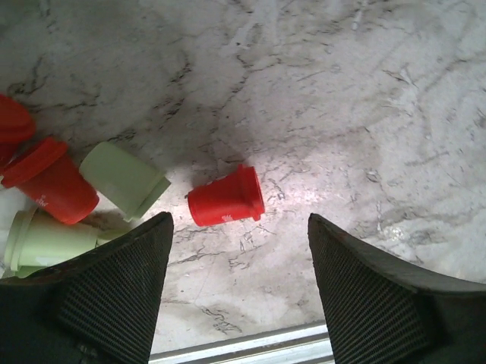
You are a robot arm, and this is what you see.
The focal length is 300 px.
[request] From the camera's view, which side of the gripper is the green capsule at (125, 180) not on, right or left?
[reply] right
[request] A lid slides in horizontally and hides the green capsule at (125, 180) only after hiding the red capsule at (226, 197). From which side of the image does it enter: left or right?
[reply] right
